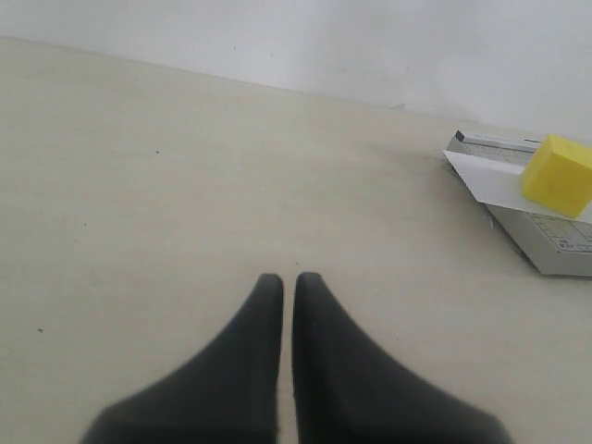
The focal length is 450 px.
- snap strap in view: nope
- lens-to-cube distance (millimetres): 492
